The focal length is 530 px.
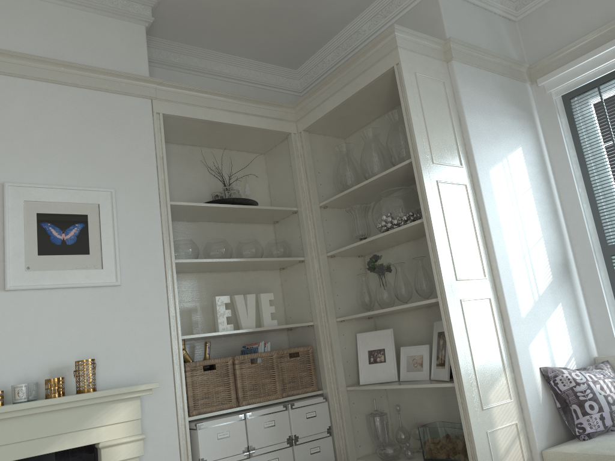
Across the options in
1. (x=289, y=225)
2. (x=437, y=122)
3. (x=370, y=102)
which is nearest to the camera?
(x=437, y=122)

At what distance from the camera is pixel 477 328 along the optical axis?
2592 mm

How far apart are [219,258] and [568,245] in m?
2.10

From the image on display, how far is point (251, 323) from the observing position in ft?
10.3

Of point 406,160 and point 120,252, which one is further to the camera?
point 406,160

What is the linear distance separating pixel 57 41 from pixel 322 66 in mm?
1857

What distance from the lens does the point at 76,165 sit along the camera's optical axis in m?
2.64

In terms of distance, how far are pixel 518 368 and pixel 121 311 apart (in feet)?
6.49

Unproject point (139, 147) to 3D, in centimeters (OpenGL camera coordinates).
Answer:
(-90, 45, -286)

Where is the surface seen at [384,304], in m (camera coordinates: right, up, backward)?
(0.46, -0.43, -3.14)

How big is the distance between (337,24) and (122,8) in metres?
1.41

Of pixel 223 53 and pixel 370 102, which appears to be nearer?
pixel 370 102

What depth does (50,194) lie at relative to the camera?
2.52 meters

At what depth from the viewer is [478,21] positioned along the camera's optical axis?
3290mm

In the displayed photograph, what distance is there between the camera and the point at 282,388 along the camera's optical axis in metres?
3.08

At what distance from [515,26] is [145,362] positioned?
312cm

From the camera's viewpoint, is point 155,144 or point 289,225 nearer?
point 155,144

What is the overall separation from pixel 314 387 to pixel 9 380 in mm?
1643

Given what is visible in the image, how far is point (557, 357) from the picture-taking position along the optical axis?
9.37 feet

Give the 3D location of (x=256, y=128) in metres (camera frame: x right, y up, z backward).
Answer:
(-0.32, 0.64, -3.37)

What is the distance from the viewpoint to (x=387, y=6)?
11.2 ft

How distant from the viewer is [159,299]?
271 cm

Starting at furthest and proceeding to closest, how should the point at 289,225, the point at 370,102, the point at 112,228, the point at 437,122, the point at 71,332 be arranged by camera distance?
1. the point at 289,225
2. the point at 370,102
3. the point at 437,122
4. the point at 112,228
5. the point at 71,332
